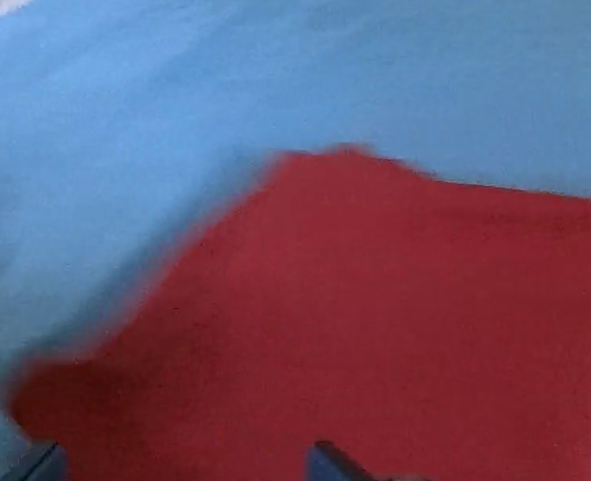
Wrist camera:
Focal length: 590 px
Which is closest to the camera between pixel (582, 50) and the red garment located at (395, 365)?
That would be the red garment located at (395, 365).

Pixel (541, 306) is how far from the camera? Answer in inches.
10.1 inches from the camera.

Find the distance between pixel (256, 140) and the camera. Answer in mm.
Looks like 369 millimeters.

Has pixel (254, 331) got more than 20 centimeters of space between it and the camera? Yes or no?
yes

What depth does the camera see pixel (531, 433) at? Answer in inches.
Around 8.0 inches.

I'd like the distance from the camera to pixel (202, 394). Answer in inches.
8.5 inches, roughly.

